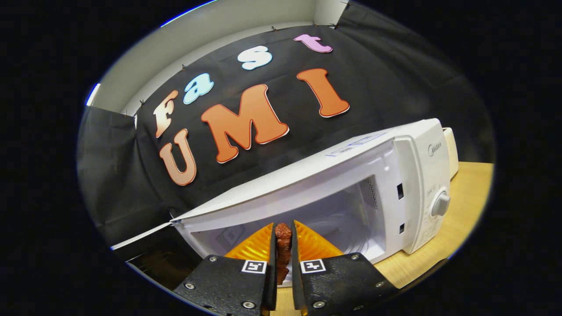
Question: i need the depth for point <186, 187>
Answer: Close to 0.613 meters.

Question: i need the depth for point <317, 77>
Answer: Close to 0.521 meters.

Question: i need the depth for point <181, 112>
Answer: Close to 0.579 meters.

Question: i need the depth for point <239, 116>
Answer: Close to 0.555 meters.

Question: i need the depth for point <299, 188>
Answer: Close to 0.134 meters.

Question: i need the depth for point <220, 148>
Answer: Close to 0.571 meters.

